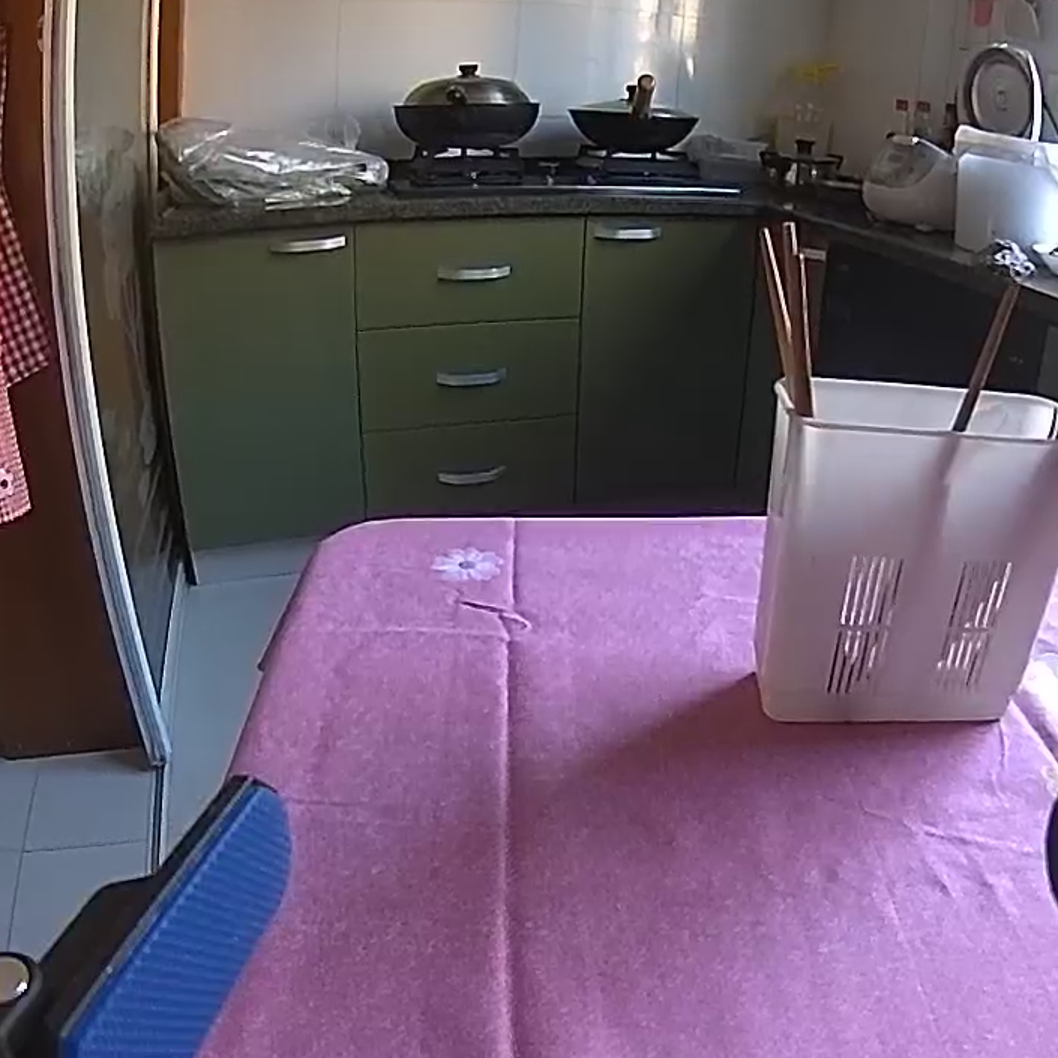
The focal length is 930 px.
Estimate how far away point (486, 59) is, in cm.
204.0
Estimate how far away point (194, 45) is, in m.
1.755
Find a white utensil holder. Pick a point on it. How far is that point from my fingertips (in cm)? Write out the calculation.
Where the fingertips would meet: pixel (663, 772), depth ≈ 13.1 cm
White utensil holder: pixel (914, 545), depth ≈ 39.9 cm
Forward = object depth - fingertip depth = 39.9 - 13.1 = 26.8 cm
Right of the fingertips ≈ 11.1 cm
Down from the fingertips ≈ -2.9 cm
Total distance = sqrt(forward^2 + right^2 + down^2) = sqrt(26.8^2 + 11.1^2 + (-2.9)^2) = 29.2 cm
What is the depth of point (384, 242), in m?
1.675
